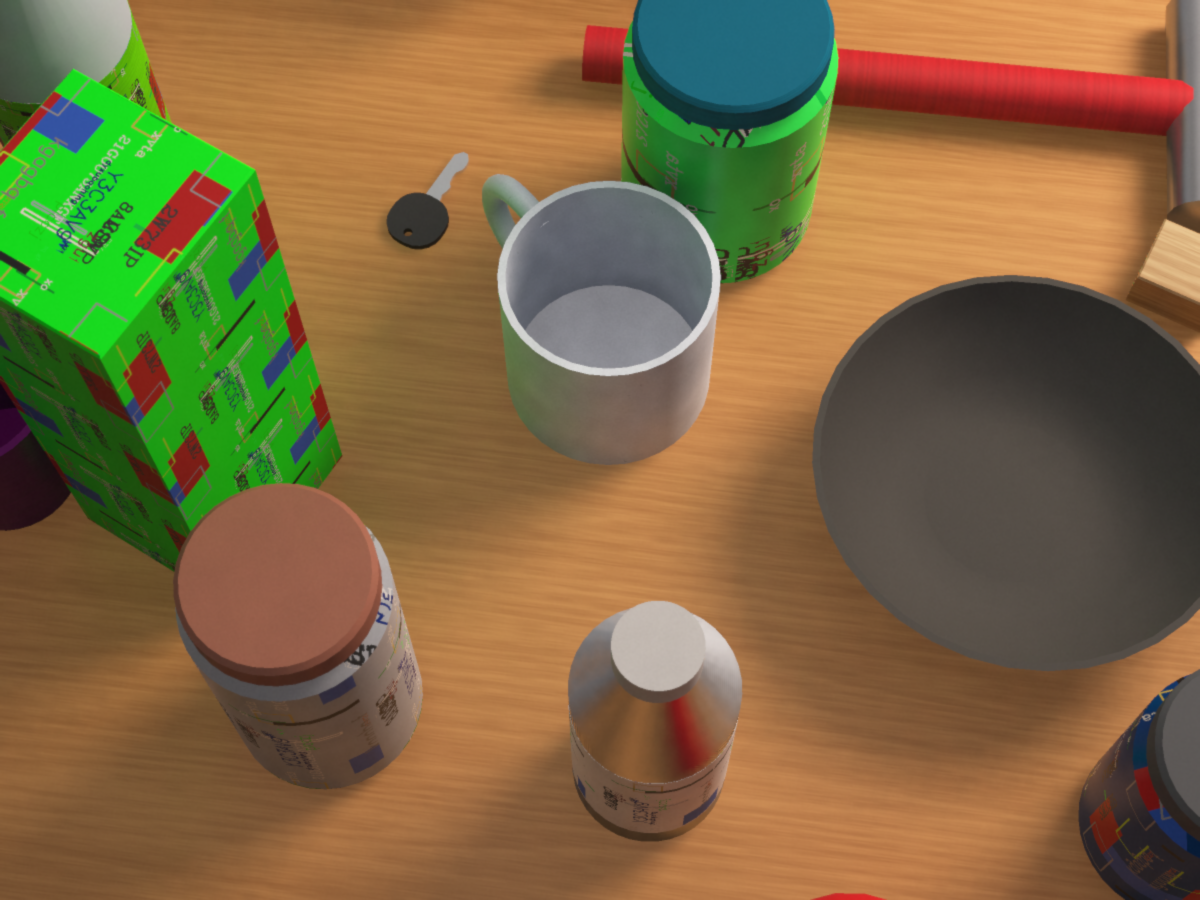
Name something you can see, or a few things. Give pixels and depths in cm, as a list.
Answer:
- bowl [1017,472]: 78.8 cm
- jar [731,118]: 71.5 cm

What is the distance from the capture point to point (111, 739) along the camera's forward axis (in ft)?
2.45

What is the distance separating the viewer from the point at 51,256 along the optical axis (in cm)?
58.4

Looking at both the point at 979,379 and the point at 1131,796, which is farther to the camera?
the point at 979,379

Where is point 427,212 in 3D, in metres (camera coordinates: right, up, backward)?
(-0.075, 0.104, -0.840)

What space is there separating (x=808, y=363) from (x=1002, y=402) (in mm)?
82

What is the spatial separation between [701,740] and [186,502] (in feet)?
0.66

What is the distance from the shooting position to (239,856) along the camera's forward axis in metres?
0.73

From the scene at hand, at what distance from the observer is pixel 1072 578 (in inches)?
30.25

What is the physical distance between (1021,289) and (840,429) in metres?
0.10

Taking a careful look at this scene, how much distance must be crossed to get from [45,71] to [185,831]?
11.34 inches

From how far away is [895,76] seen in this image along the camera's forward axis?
2.767ft

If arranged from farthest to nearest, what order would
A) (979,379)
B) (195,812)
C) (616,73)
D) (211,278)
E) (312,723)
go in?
(616,73)
(979,379)
(195,812)
(312,723)
(211,278)

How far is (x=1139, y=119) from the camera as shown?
33.11 inches

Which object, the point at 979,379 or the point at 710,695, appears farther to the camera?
the point at 979,379

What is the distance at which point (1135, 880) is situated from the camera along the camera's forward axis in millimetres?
692

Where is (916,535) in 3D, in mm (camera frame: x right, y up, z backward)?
(127, -34, -776)

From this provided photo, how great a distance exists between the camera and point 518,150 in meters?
0.86
